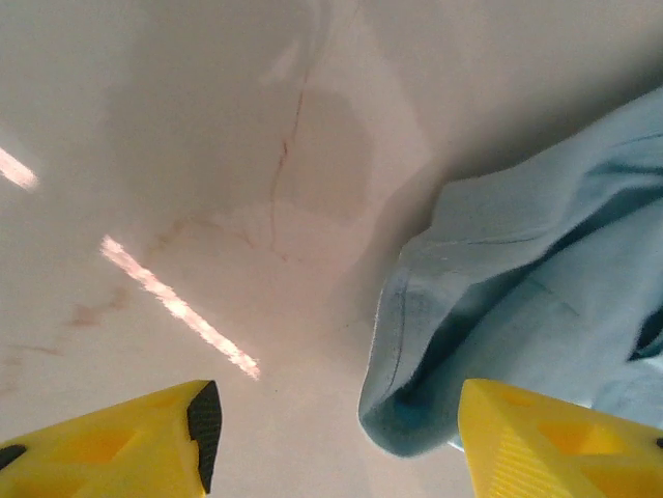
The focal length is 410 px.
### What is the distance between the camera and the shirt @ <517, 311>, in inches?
5.1 inches.

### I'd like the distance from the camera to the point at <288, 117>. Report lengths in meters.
0.100 meters.

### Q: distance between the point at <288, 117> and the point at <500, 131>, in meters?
0.061 meters.

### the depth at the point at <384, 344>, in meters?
0.123 meters.

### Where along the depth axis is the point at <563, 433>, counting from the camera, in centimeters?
7.1 centimeters.

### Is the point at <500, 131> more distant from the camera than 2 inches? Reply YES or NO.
YES.

